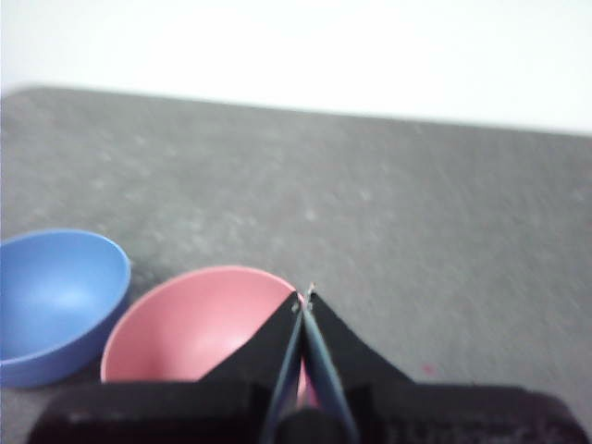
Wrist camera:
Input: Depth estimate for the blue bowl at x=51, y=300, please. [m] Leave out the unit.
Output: 0.399
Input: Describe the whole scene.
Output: A blue bowl and a pink bowl sit side by side on a dark grey, mottled surface, with a bright white background behind it. The dark fingers of a gripper reach in from the bottom of the picture, partly in front of the pink bowl. The rest of the surface is mostly empty.
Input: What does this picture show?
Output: It shows a robot gripper over a dark grey surface with two coloured bowls, one blue and one pink.
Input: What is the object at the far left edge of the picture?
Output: It is a blue bowl.
